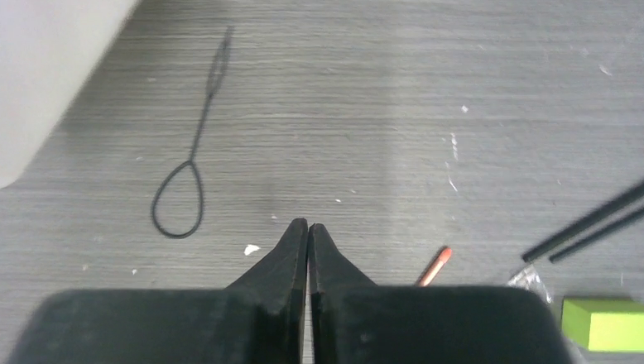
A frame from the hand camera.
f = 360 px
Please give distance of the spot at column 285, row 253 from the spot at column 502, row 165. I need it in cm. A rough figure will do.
19 centimeters

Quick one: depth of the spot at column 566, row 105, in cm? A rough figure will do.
24 centimeters

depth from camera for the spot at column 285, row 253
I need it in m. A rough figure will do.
0.10 meters

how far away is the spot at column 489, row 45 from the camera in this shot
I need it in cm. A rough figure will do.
24 centimeters

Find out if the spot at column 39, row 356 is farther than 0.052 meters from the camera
No

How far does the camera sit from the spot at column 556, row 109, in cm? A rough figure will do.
24 centimeters

